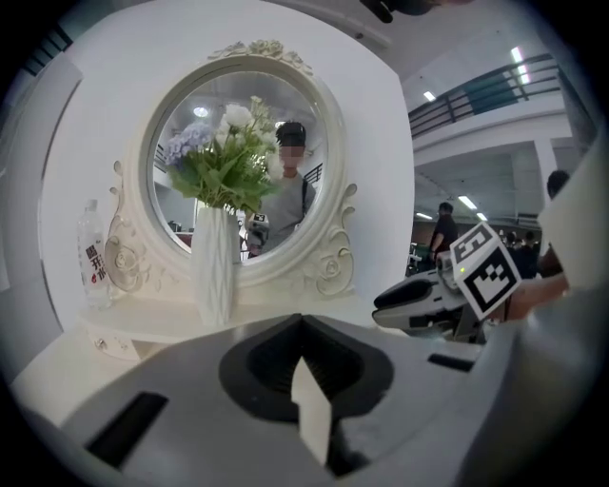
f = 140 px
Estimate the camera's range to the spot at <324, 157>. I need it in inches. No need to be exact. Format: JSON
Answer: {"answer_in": 14}
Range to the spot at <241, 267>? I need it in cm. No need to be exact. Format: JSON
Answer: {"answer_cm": 29}
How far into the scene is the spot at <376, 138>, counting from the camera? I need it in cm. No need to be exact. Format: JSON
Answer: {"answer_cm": 40}
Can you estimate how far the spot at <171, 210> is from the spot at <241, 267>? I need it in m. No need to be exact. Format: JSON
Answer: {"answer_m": 0.21}
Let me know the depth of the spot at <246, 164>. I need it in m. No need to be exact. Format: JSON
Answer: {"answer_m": 0.19}
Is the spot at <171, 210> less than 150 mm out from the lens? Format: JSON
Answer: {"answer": false}
